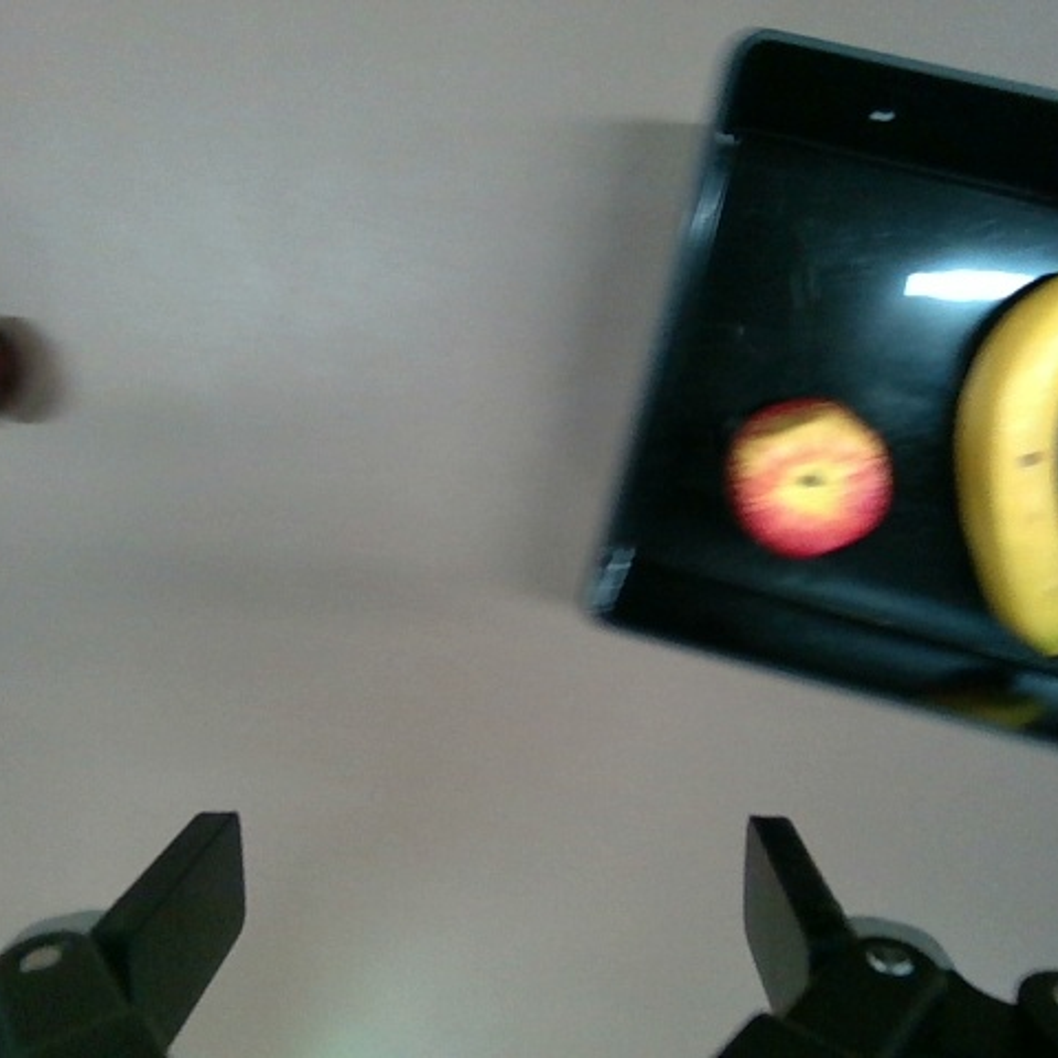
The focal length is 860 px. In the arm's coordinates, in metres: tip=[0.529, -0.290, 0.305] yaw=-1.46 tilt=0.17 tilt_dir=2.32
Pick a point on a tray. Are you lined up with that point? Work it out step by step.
Tray: at (880, 192)
Going straight down, the gripper lands at: (591, 588)
Gap right in the picture: about 0.134 m
Gap up in the picture: about 0.175 m
Picture right, in the arm's axes = (cos(yaw), sin(yaw)) = (cos(-1.46), sin(-1.46)) = (0.111, -0.994)
Picture up, in the arm's axes = (-sin(yaw), cos(yaw)) = (0.994, 0.111)
Move = gap right * picture right + gap up * picture up = 0.134 * (0.111, -0.994) + 0.175 * (0.994, 0.111) = (0.189, -0.114) m
Goal = tip + move = (0.529, -0.290) + (0.189, -0.114) = (0.718, -0.404) m
Distance to move = sqrt(0.189^2 + (-0.114)^2) = 0.221 m
Lined up (within 0.02 m)? 0.221 >= 0.02, so no
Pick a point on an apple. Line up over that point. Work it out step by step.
Apple: at (807, 463)
Going straight down, the gripper lands at: (591, 588)
Gap right in the picture: about 0.093 m
Gap up in the picture: about 0.050 m
Picture right, in the arm's axes = (cos(yaw), sin(yaw)) = (cos(-1.46), sin(-1.46)) = (0.111, -0.994)
Picture up, in the arm's axes = (-sin(yaw), cos(yaw)) = (0.994, 0.111)
Move = gap right * picture right + gap up * picture up = 0.093 * (0.111, -0.994) + 0.050 * (0.994, 0.111) = (0.060, -0.087) m
Goal = tip + move = (0.529, -0.290) + (0.060, -0.087) = (0.589, -0.377) m
Distance to move = sqrt(0.060^2 + (-0.087)^2) = 0.106 m
Lined up to begin with (within 0.02 m)? 0.106 >= 0.02, so no
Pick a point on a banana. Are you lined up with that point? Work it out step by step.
Banana: at (1032, 358)
Going straight down, the gripper lands at: (591, 588)
Gap right in the picture: about 0.195 m
Gap up in the picture: about 0.094 m
Picture right, in the arm's axes = (cos(yaw), sin(yaw)) = (cos(-1.46), sin(-1.46)) = (0.111, -0.994)
Picture up, in the arm's axes = (-sin(yaw), cos(yaw)) = (0.994, 0.111)
Move = gap right * picture right + gap up * picture up = 0.195 * (0.111, -0.994) + 0.094 * (0.994, 0.111) = (0.115, -0.183) m
Goal = tip + move = (0.529, -0.290) + (0.115, -0.183) = (0.644, -0.473) m
Distance to move = sqrt(0.115^2 + (-0.183)^2) = 0.216 m
Lined up (within 0.02 m)? 0.216 >= 0.02, so no
